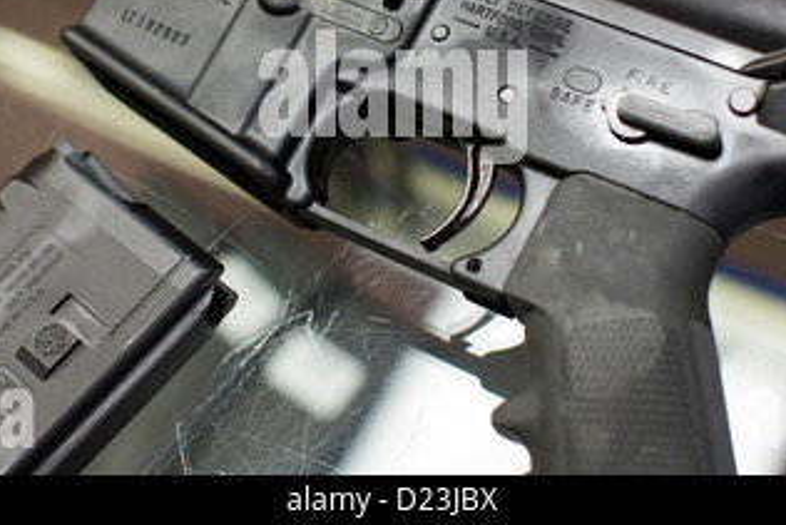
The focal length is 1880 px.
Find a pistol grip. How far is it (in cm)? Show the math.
Location: (618, 337)
Endpoints: (600, 180), (630, 471)
Apparent size = √((630 − 600)² + (471 − 180)²) = 293 px
True size ≈ 7.4 cm
Depth = focal length × true size ÷ apparent size = 1880 × 7.4 ÷ 293 = 47.5 cm
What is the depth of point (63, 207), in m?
0.545
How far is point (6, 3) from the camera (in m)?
0.636
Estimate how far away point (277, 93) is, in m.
0.525
